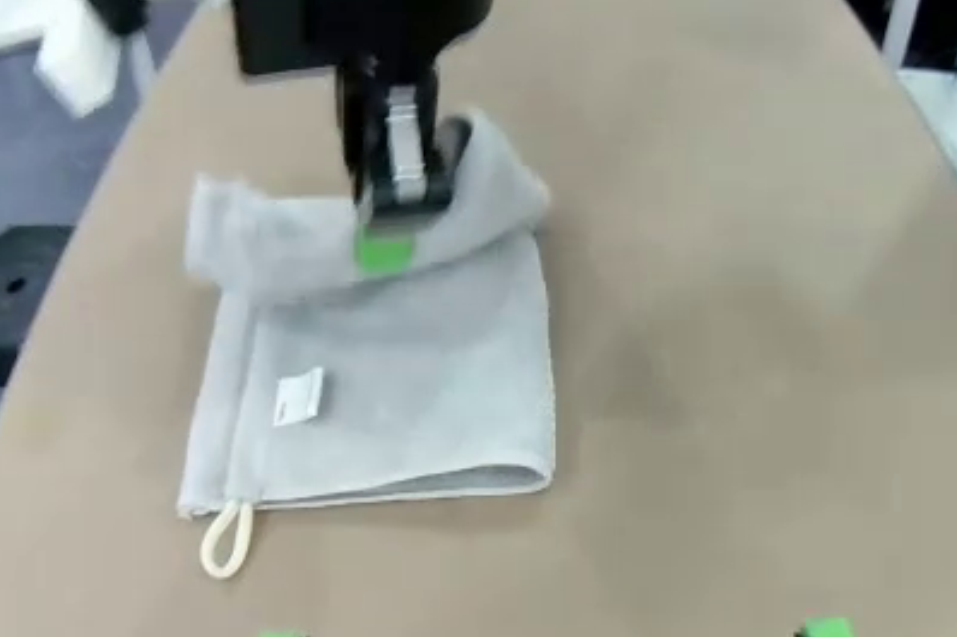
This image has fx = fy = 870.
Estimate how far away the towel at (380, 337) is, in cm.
46.5
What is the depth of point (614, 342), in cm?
45.0
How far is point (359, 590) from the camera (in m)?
0.363
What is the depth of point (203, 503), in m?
0.387
